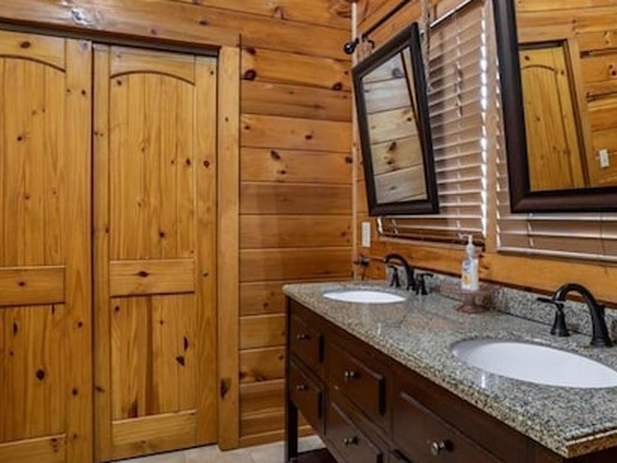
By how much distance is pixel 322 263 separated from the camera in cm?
262

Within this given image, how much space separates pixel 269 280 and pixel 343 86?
1.14m

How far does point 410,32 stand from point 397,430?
1.44 meters

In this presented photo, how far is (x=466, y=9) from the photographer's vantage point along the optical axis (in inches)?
67.6

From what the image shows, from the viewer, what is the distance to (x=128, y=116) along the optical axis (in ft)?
7.64

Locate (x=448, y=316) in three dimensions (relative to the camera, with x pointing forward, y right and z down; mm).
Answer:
(1492, 445, 268)

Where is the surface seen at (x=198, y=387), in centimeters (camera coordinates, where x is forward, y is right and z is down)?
(247, -55, 78)

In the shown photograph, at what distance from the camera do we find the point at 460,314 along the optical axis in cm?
151

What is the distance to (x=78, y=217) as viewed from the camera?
2230 millimetres

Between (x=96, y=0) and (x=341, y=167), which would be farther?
(x=341, y=167)

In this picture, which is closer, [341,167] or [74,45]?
[74,45]

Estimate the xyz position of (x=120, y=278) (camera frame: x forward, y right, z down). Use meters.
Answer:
(2.33, -0.89, 0.22)

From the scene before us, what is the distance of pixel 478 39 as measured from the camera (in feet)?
5.44

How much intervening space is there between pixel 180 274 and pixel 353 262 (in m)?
0.91

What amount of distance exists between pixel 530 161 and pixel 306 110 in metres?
1.42

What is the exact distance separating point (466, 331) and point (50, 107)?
2016 mm

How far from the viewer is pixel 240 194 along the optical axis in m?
2.44

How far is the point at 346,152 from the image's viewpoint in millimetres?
2637

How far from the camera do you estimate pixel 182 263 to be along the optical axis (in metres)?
2.41

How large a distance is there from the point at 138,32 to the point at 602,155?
2024mm
